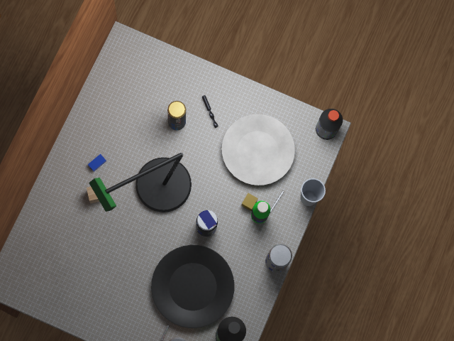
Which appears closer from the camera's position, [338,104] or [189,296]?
[189,296]

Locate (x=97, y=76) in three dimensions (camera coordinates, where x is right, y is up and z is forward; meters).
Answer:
(-0.390, 0.283, 3.013)

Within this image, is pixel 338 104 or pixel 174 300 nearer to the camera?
pixel 174 300

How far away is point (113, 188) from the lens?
262.2 cm

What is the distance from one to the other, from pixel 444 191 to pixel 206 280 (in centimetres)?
121.3

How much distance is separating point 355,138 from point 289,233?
0.908 meters

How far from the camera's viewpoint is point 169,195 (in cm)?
292.1

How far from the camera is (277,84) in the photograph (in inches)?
148.33

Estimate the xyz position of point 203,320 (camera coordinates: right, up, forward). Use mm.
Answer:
(-66, -427, 2845)

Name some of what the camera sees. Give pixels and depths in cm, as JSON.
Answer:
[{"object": "block", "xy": [249, 202], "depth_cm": 291.5}, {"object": "bottle", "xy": [328, 123], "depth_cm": 288.8}]

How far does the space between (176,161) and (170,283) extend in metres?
0.369

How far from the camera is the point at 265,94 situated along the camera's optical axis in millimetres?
3024

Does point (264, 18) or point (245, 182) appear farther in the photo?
point (264, 18)

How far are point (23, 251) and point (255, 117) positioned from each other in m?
0.783

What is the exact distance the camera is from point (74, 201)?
2922 millimetres

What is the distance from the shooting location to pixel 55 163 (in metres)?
2.946

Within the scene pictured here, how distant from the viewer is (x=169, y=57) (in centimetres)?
303.8

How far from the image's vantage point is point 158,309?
111.93 inches
